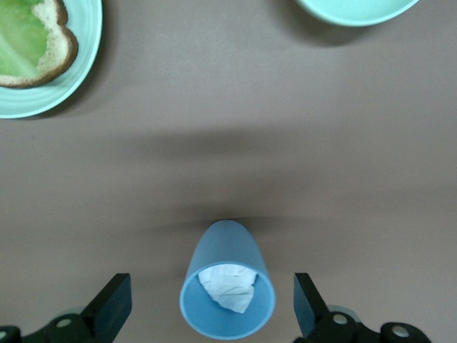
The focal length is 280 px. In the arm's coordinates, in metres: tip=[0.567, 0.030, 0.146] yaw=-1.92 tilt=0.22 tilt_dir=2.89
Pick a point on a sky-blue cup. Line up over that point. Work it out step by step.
Sky-blue cup: pixel (226, 243)
Where the gripper would land: (218, 189)
Offset right in the image ≈ 0.007 m
Offset up in the image ≈ -0.028 m
Image right, in the arm's axes = (cos(yaw), sin(yaw)) = (cos(-1.92), sin(-1.92)) = (-0.342, -0.940)
Image up, in the arm's axes = (-sin(yaw), cos(yaw)) = (0.940, -0.342)
Move = offset right · image right + offset up · image up = 0.007 · (-0.342, -0.940) + (-0.028) · (0.940, -0.342) = (-0.029, 0.003) m
Target = tip + move = (0.567, 0.030) + (-0.029, 0.003) = (0.538, 0.033) m
Distance to move = √((-0.029)² + 0.003²) = 0.029 m
Lined up before moving (within 0.02 m)? 0.029 ≥ 0.02, so no
